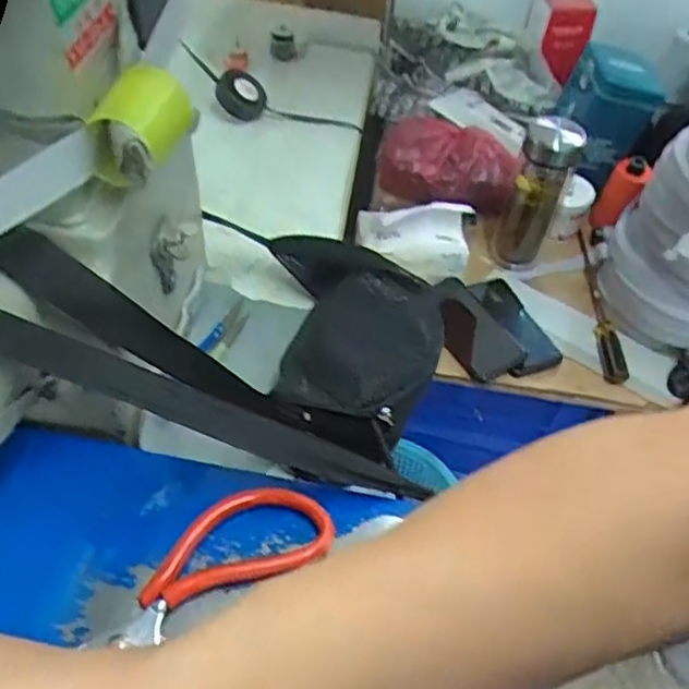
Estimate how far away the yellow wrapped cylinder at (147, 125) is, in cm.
33.9
